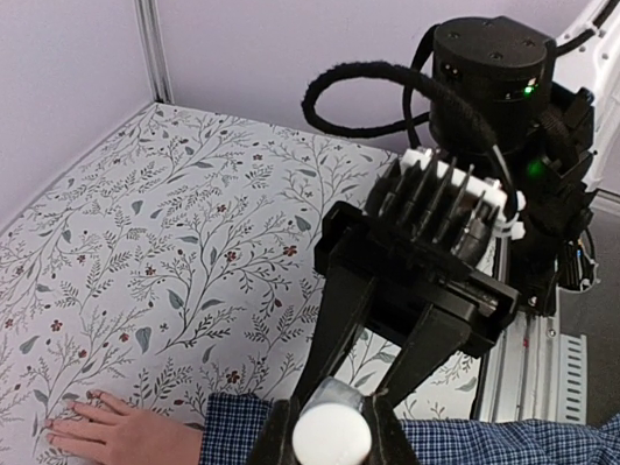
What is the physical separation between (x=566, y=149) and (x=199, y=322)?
0.391m

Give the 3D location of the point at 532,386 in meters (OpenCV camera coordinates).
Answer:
(0.236, 0.169, 0.360)

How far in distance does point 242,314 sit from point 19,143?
19.14 inches

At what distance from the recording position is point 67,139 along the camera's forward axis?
63.0 centimetres

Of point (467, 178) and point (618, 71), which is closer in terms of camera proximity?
point (467, 178)

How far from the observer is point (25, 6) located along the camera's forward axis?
1.474ft

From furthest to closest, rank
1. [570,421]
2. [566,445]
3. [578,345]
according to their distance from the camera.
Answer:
1. [578,345]
2. [570,421]
3. [566,445]

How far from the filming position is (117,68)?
0.690m

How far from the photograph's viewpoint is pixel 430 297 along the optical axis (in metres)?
0.159

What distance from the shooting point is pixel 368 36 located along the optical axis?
588mm

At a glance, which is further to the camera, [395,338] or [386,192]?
[395,338]

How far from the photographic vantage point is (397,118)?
0.658 metres

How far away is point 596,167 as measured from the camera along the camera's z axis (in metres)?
0.339

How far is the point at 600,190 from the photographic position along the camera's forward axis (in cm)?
58.7

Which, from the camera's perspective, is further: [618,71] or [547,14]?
[547,14]

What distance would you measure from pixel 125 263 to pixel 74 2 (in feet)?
1.559

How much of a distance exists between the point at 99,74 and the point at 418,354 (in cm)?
76.1

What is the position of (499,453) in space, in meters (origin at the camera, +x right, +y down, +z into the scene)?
(0.147, 0.177, 0.257)

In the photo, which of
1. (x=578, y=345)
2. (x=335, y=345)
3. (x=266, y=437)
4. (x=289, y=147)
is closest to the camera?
(x=266, y=437)

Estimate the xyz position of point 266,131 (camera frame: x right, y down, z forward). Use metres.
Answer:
(-0.079, -0.181, 0.693)

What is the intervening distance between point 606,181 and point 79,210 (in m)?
0.895

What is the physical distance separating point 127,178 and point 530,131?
58.8cm

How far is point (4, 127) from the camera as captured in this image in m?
0.497
